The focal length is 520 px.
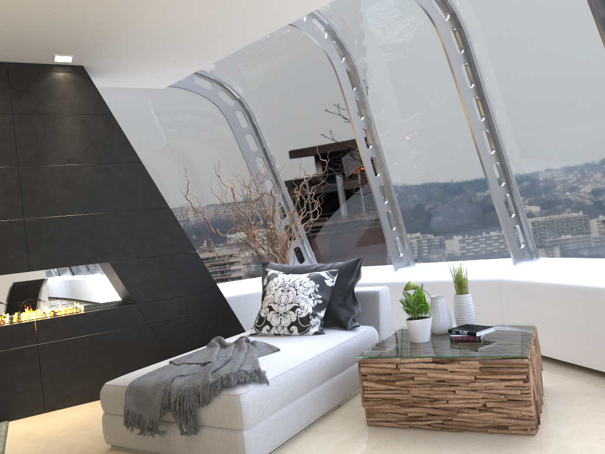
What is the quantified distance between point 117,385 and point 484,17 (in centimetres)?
381

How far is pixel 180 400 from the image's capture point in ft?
9.36

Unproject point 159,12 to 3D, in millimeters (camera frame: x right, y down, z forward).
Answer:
(-1026, -1538, 3753)

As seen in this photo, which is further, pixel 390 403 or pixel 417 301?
pixel 417 301

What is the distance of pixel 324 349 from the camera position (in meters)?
3.52

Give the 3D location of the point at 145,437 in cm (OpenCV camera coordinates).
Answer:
(-92, 123, 307)

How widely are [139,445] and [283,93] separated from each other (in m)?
3.99

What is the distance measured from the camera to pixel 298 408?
311 cm

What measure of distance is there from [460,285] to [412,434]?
106cm

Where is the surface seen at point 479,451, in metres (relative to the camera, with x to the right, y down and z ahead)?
(0.89, 1.14, 2.65)

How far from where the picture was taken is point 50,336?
4.33 meters

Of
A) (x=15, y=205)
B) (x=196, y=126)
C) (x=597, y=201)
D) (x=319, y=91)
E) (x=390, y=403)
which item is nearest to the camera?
(x=390, y=403)

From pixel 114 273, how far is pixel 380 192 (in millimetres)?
2778

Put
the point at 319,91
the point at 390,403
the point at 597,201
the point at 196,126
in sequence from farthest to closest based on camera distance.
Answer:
the point at 196,126 > the point at 319,91 > the point at 597,201 > the point at 390,403

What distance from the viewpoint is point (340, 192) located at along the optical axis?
5902 mm

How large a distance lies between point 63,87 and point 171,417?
3.06m

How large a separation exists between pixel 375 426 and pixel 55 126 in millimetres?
3518

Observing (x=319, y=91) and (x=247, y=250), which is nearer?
(x=319, y=91)

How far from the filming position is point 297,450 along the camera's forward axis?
9.64 feet

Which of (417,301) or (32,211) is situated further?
(32,211)

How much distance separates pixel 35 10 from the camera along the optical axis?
11.5ft

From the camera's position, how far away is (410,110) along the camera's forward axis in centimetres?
502

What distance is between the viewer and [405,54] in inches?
190
